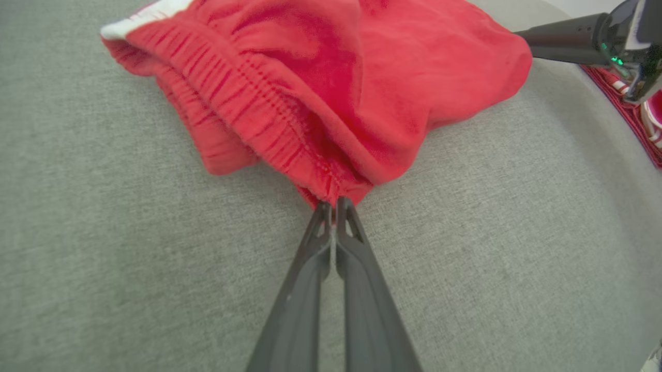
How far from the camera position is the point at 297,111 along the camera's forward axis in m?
0.094

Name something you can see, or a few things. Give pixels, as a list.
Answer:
- garment (331, 77)
- red-and-white striped cloth (636, 109)

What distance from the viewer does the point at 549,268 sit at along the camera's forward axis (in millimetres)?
142

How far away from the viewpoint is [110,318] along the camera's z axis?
81mm

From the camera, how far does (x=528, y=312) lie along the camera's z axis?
0.128 metres

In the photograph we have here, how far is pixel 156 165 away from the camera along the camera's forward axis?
0.104 metres

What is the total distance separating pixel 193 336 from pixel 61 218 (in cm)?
6.5

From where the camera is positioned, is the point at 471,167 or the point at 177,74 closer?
the point at 177,74

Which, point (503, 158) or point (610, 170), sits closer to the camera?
point (503, 158)

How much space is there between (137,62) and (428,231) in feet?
0.490

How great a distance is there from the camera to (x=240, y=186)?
0.359 feet

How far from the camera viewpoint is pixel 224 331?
3.47 inches

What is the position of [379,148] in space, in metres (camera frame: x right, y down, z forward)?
(0.022, -0.013, 0.109)

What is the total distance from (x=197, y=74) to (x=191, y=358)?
0.321 feet

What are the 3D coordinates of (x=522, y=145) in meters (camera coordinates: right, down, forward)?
(0.137, -0.023, 0.175)

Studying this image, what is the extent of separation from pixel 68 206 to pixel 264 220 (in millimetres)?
73

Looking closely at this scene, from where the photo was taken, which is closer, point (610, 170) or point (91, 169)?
point (91, 169)

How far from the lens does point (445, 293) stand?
117 mm
